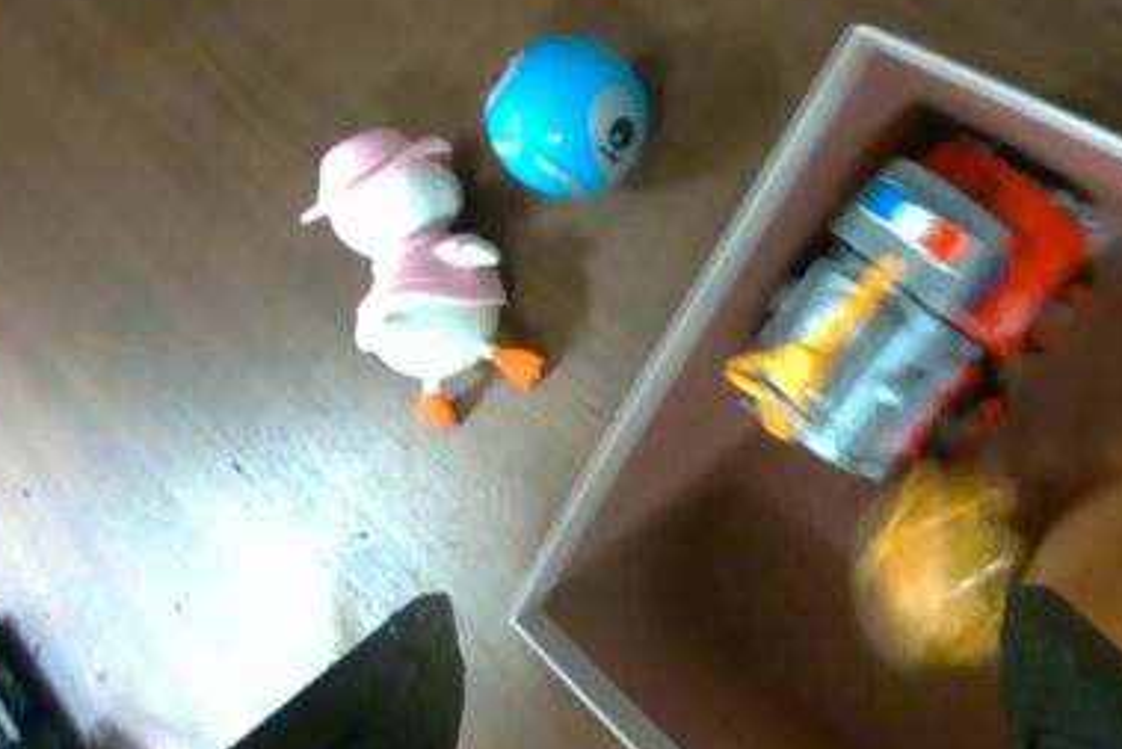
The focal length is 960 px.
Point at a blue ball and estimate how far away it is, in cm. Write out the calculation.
Pixel: (566, 108)
Endpoints: (503, 71), (631, 163)
Size in pixels = sqrt((631 - 503)^2 + (163 - 71)^2) = 158 px
Real size ≈ 5.7 cm
Depth = focal length * real size / size in pixels = 960 * 5.7 / 158 = 34.6 cm
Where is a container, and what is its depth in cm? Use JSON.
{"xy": [685, 605], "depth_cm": 34.1}
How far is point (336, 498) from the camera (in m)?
0.440
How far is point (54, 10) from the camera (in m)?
0.625
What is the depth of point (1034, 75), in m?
0.324
